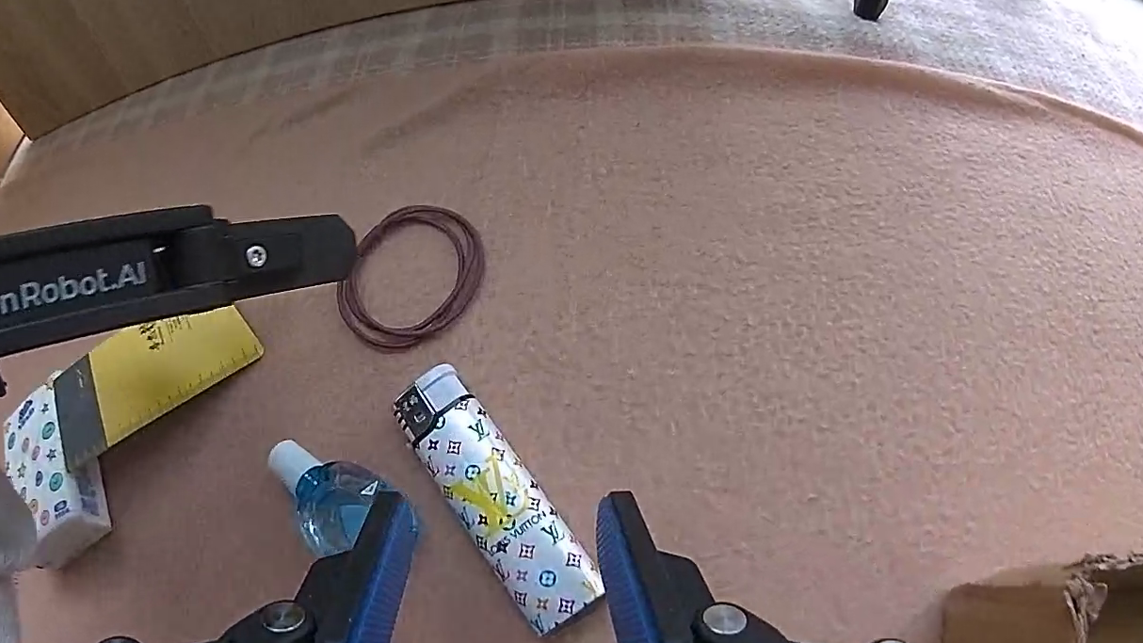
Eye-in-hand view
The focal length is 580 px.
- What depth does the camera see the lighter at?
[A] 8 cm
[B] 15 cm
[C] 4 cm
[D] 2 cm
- B
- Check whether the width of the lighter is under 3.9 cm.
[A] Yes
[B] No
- A
